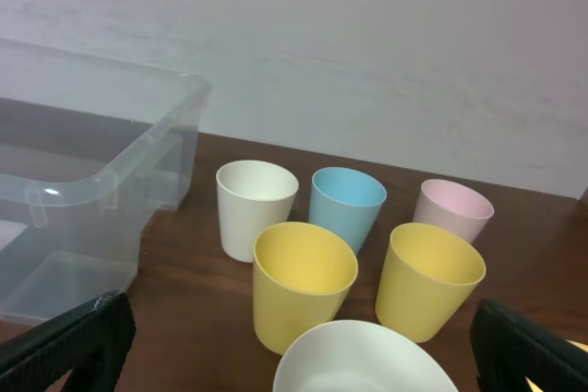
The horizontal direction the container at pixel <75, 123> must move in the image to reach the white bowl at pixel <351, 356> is right.
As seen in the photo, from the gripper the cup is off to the right.
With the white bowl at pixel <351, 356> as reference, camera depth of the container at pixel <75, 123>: farther.
